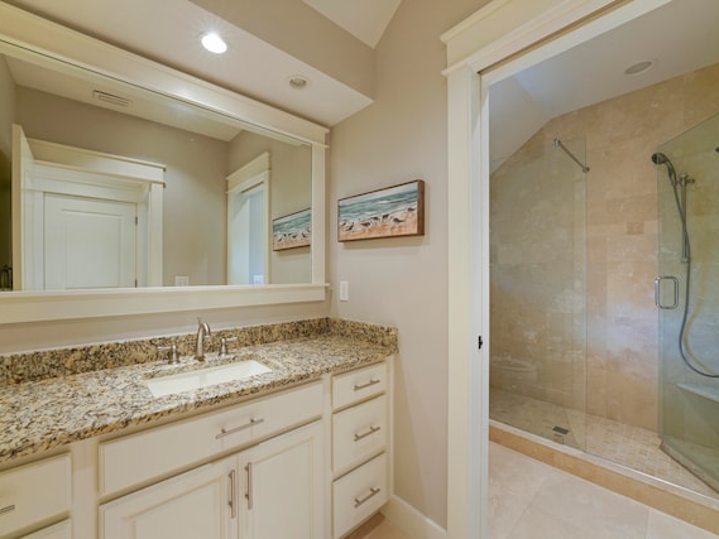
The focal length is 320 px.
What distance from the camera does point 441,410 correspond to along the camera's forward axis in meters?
1.46

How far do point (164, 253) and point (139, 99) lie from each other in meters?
0.69

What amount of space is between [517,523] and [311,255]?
1795 mm

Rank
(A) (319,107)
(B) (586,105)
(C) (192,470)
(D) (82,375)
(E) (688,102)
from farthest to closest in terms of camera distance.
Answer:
(B) (586,105) > (E) (688,102) > (A) (319,107) > (D) (82,375) > (C) (192,470)

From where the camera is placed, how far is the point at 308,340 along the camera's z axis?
1842 millimetres

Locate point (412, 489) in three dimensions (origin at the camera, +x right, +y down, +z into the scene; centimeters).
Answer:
(26, 109, 158)

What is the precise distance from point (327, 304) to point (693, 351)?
2.49 meters

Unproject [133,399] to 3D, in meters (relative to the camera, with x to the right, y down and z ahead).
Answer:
(-0.70, 0.40, 0.99)

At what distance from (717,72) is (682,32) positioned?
0.55m

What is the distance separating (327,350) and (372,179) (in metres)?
0.95

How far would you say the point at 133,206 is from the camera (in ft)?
4.65

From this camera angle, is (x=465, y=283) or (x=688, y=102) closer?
(x=465, y=283)

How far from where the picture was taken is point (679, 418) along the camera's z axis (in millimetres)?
2177

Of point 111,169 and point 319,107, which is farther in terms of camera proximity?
point 319,107

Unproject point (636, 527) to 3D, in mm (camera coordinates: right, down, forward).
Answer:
(1351, 1259, 1561)

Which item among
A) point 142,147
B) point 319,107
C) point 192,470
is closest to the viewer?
point 192,470

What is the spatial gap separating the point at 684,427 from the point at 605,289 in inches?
39.6

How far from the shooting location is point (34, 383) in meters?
1.13

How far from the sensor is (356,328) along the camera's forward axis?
1.84m

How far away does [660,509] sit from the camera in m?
1.65

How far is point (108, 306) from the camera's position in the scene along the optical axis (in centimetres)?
131

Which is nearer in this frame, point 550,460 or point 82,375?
point 82,375

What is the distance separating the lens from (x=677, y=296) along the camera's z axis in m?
2.23
